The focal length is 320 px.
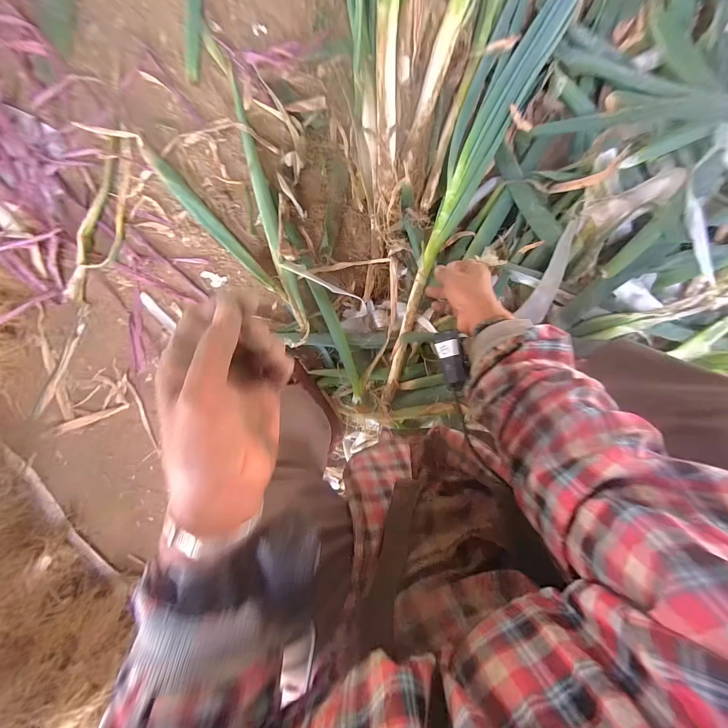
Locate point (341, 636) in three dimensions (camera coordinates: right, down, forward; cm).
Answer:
(-2.0, 24.4, 28.4)

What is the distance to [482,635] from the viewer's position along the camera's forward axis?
0.658 feet

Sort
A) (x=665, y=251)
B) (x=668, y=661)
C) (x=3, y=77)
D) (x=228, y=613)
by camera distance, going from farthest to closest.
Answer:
1. (x=3, y=77)
2. (x=665, y=251)
3. (x=228, y=613)
4. (x=668, y=661)

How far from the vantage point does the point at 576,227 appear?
1.661 ft

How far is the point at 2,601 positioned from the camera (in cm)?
56.2

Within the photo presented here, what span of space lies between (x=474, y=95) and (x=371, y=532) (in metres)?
0.704

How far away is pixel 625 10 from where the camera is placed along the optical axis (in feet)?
1.760

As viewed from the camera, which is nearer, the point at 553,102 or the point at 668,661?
the point at 668,661

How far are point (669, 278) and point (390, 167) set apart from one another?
499mm

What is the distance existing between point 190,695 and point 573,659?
8.47 inches

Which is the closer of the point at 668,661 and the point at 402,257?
the point at 668,661

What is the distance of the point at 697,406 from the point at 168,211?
2.669 feet

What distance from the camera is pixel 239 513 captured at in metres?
0.193

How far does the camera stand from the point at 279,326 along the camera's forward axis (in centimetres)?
64.3

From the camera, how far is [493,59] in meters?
0.539

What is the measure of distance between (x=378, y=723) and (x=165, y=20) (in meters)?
0.942

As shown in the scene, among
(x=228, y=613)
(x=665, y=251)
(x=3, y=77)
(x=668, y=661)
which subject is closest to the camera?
(x=668, y=661)

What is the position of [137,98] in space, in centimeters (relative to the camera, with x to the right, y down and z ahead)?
(-40.1, -47.1, 56.1)

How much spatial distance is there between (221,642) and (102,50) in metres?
0.881

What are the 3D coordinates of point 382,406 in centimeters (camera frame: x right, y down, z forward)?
(3.3, 7.9, 58.0)

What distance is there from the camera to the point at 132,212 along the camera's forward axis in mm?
599

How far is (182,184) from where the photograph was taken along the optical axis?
0.585 m

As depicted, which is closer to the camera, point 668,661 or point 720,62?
point 668,661
